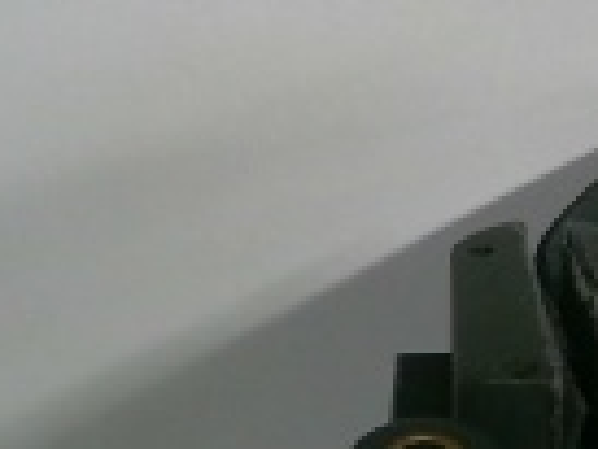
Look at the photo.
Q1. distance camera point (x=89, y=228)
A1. The depth is 15.8 centimetres.

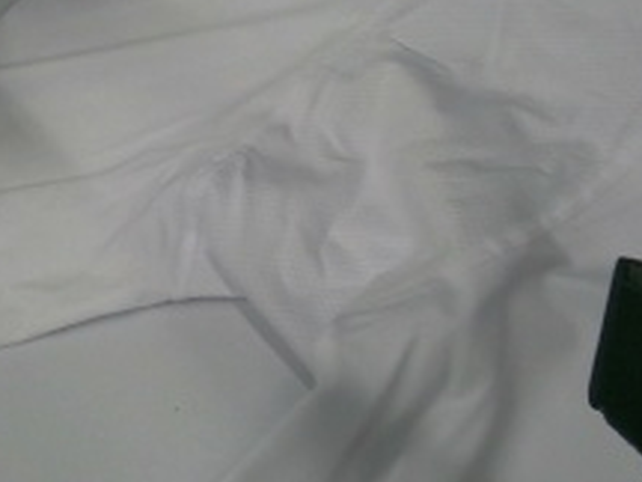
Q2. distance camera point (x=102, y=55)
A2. The depth is 29.0 centimetres.

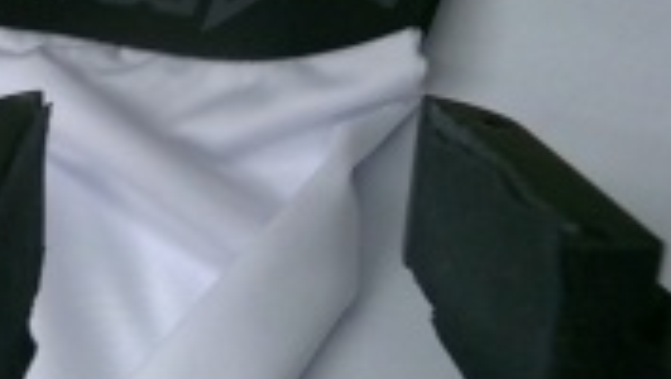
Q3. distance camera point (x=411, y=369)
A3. The depth is 17.6 centimetres.

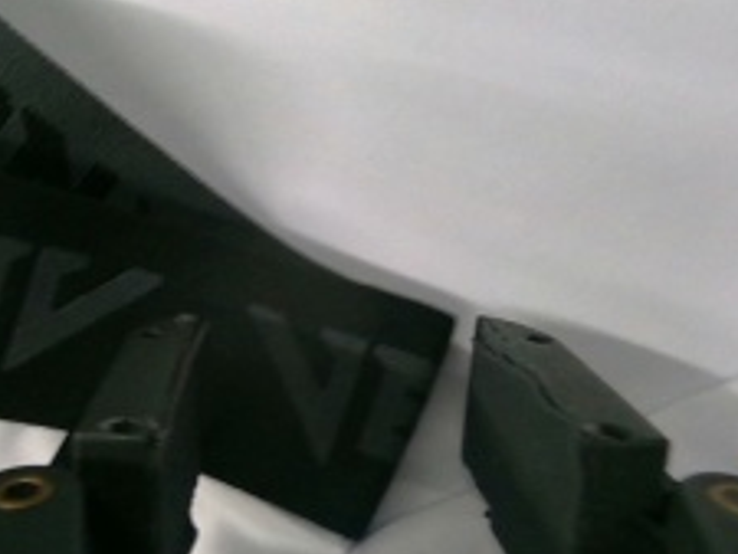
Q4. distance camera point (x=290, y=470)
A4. The depth is 11.6 centimetres.

